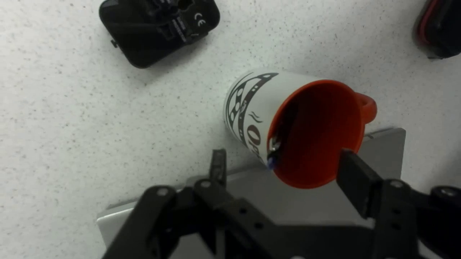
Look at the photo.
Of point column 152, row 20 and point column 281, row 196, point column 281, row 196 is lower.
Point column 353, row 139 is 0.093 metres above the table.
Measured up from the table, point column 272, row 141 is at 0.096 metres.
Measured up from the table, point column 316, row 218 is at 0.018 metres.
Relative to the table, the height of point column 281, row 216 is 0.017 metres.
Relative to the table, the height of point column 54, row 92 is 0.000 metres.
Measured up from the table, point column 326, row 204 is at 0.018 metres.
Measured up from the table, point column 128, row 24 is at 0.039 metres.
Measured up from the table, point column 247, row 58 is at 0.000 metres.
